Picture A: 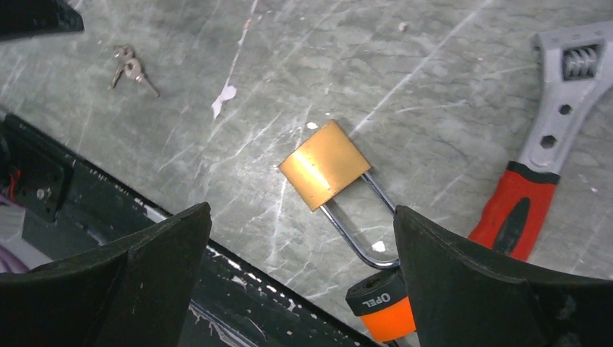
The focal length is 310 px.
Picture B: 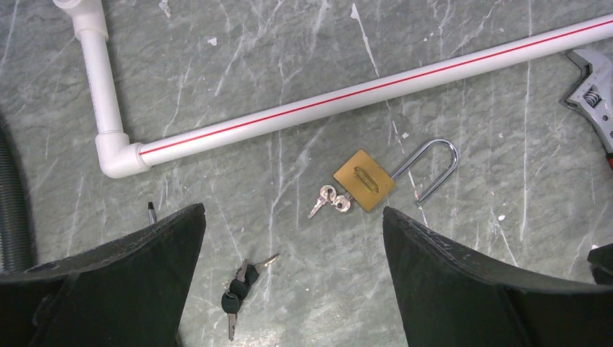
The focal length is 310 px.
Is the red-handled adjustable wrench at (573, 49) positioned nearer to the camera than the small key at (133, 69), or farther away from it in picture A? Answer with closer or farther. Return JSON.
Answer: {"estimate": "closer"}
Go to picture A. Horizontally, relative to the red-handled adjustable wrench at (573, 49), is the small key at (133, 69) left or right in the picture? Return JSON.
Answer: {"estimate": "left"}
